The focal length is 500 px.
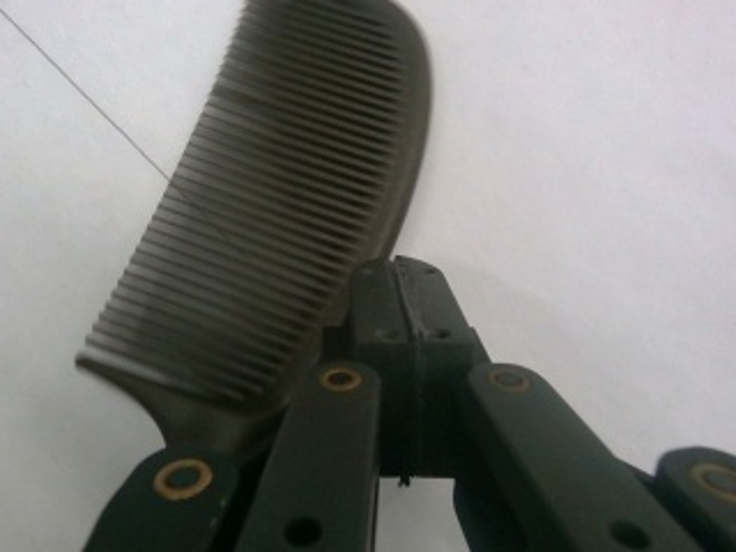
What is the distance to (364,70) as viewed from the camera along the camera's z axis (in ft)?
0.393

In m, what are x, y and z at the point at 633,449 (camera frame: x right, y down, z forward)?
(0.057, 0.038, 0.110)

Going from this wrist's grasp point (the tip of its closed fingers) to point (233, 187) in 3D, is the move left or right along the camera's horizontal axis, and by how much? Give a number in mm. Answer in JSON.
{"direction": "left", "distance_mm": 35}

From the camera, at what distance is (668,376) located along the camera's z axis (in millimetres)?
113

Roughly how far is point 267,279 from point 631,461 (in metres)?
0.087

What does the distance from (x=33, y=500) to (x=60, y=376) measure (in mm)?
26

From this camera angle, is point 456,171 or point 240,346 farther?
point 456,171

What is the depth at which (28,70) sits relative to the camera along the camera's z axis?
0.117 meters

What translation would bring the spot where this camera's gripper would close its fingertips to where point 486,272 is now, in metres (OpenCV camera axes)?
(0.023, -0.007, 0.002)

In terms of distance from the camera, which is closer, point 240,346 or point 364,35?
point 240,346

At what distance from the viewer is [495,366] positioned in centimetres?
7.4

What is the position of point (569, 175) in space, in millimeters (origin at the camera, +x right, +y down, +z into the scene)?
(47, -24, 120)

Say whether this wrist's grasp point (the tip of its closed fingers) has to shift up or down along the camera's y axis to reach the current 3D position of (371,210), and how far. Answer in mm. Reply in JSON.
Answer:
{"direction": "up", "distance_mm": 21}

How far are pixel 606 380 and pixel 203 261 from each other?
0.093 metres

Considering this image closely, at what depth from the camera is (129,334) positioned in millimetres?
108

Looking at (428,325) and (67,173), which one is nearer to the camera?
(428,325)

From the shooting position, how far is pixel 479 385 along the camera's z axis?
70 millimetres

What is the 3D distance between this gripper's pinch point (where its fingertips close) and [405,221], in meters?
0.020

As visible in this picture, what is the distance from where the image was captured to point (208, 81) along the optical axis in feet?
0.391

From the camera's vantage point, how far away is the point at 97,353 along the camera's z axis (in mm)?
107

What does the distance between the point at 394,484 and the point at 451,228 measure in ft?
0.188

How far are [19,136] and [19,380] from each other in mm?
57

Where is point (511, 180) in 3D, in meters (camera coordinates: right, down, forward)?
(0.034, -0.022, 0.119)

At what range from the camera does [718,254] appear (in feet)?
0.388
